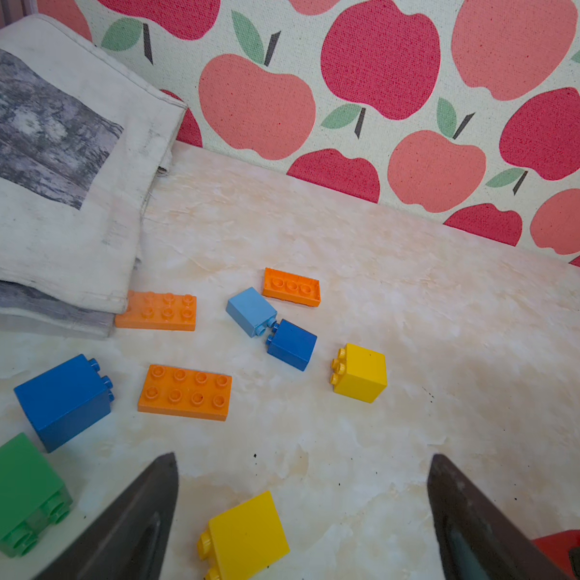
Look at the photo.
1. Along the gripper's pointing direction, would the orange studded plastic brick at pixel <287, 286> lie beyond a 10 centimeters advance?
yes
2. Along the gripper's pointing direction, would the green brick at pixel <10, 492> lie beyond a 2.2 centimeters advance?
yes
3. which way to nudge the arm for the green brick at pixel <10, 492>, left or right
I'm going with left.
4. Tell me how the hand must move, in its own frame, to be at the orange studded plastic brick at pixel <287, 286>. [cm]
Move the gripper 1.6 centimeters to the left, 7.5 centimeters down and 25.3 centimeters forward.
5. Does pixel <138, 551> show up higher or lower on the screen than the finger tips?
In the picture, pixel <138, 551> appears lower than the finger tips.
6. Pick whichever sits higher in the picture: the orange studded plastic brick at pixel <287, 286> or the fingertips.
In the picture, the orange studded plastic brick at pixel <287, 286> appears higher than the fingertips.
